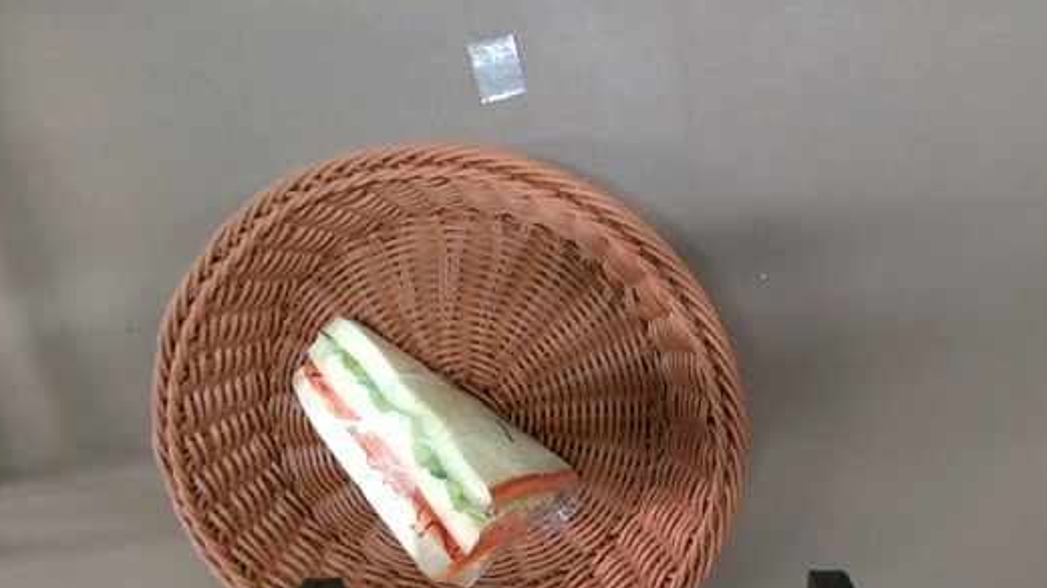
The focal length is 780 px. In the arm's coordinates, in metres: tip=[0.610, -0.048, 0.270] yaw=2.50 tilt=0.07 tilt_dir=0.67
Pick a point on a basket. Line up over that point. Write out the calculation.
Basket: at (645, 311)
Where the gripper would land: (612, 288)
Error right in the picture ≈ 0.017 m
Error up in the picture ≈ -0.010 m
Picture right, in the arm's axes = (cos(yaw), sin(yaw)) = (cos(2.50), sin(2.50)) = (-0.801, 0.598)
Picture up, in the arm's axes = (-sin(yaw), cos(yaw)) = (-0.598, -0.801)
Move = error right × picture right + error up × picture up = 0.017 × (-0.801, 0.598) + (-0.010) × (-0.598, -0.801) = (-0.008, 0.018) m
Goal = tip + move = (0.610, -0.048) + (-0.008, 0.018) = (0.602, -0.030) m
Length of the move = √((-0.008)² + 0.018²) = 0.01970 m
Lined up already (within 0.02 m)? 0.01970 < 0.02, so yes
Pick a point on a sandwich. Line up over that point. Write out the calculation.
Sandwich: at (427, 450)
Where the gripper would land: (612, 288)
Error right in the picture ≈ -0.079 m
Error up in the picture ≈ -0.053 m
Picture right, in the arm's axes = (cos(yaw), sin(yaw)) = (cos(2.50), sin(2.50)) = (-0.801, 0.598)
Picture up, in the arm's axes = (-sin(yaw), cos(yaw)) = (-0.598, -0.801)
Move = error right × picture right + error up × picture up = -0.079 × (-0.801, 0.598) + (-0.053) × (-0.598, -0.801) = (0.095, -0.005) m
Goal = tip + move = (0.610, -0.048) + (0.095, -0.005) = (0.705, -0.053) m
Length of the move = √(0.095² + (-0.005)²) = 0.095 m
Lined up already (within 0.02 m)? 0.095 ≥ 0.02, so no
